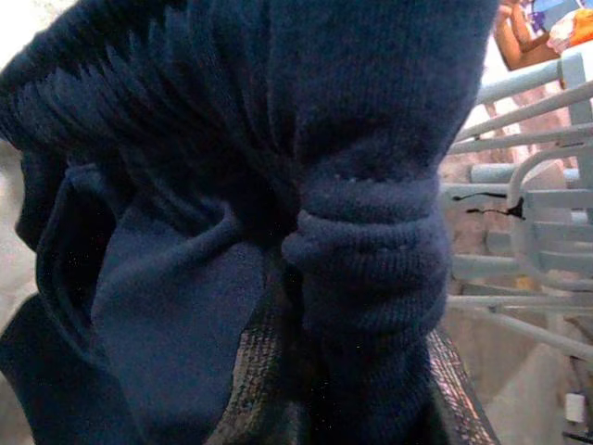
depth to the spot at pixel (531,135)	658 mm
depth to the spot at pixel (210,160)	103 mm
camera-to-spot at pixel (168,150) distance	107 mm
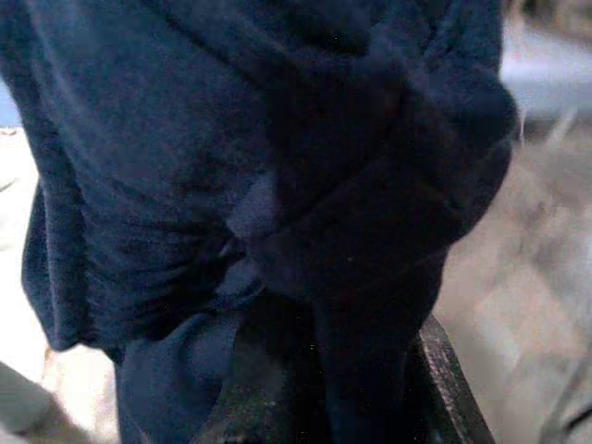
depth to the spot at pixel (104,415)	714 mm
depth to the spot at pixel (580,338)	972 mm
camera-to-spot at pixel (334,425) distance	63 mm
